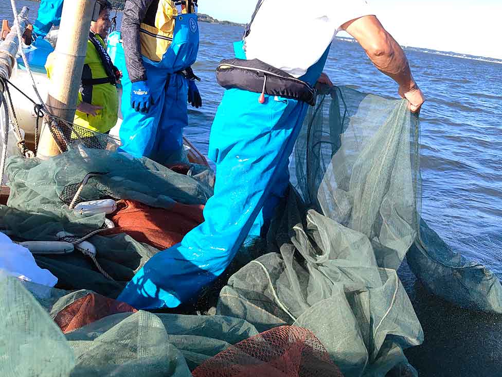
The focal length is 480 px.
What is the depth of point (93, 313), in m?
1.970
